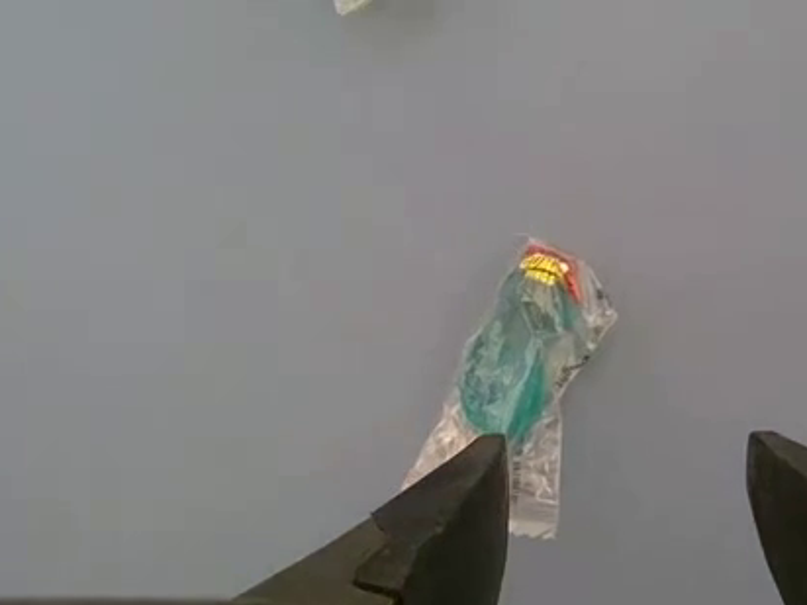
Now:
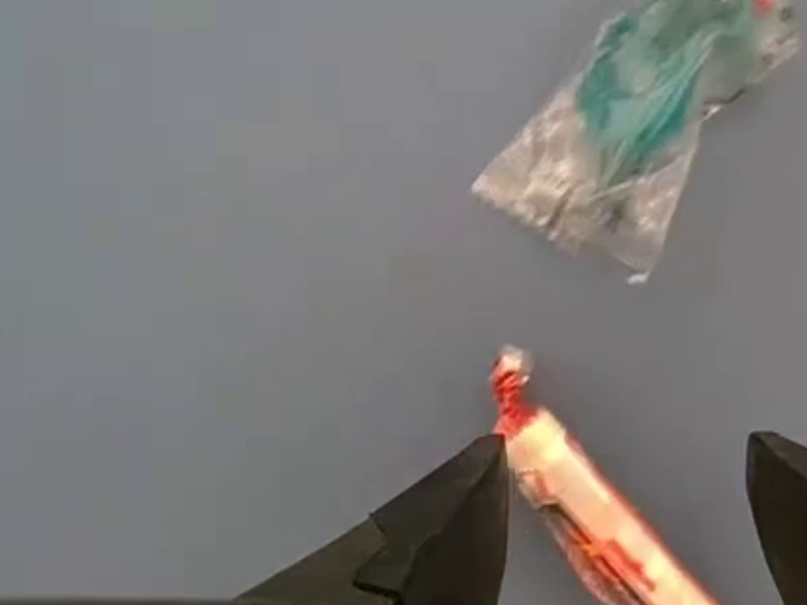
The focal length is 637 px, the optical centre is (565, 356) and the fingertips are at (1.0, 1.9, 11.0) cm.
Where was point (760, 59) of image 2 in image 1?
[592, 331]
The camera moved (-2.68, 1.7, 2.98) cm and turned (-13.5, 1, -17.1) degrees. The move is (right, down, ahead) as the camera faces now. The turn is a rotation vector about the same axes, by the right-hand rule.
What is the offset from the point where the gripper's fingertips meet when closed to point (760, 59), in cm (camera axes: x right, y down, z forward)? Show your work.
Same point in image 1: (592, 331)
Lens distortion: small
Corrected for the turn = (592, 331) rotated by (13.5, -1, 17.1) degrees = (611, 187)
Disparity in x = 611 - 760 = -149 px
Pixels from centre = 611 - 565 = 46 px
Depth = (focal length * move right - pixels from centre * move ahead) / disparity = (637 * (-2.68) - 46 * 2.98) / (-149) = (-1707.16 - 137.08) / (-149) = -1844.24 / (-149) = 12.4 cm
Right of the camera = (x - centre x) * depth / focal length = (760 - 565) * 12.4 / 637 = 3.8 cm
Down from the camera = (y - centre y) * depth / focal length = (59 - 356) * 12.4 / 637 = -5.8 cm
From the fingertips = (right, down, depth) - fingertips = (3.8, -5.8, 12.4) - (1.0, 1.9, 11.0) = (2.8, -7.7, 1.4) cm
Between the fingers? no
